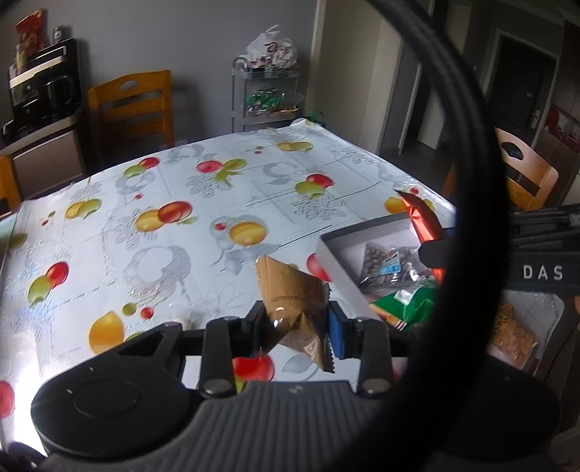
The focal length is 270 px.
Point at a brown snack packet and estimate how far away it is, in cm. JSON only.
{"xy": [294, 297], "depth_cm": 13.7}
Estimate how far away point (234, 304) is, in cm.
30.5
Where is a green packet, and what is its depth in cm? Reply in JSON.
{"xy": [405, 307], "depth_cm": 24.7}
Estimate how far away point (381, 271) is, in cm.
32.9
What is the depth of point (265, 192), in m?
0.476
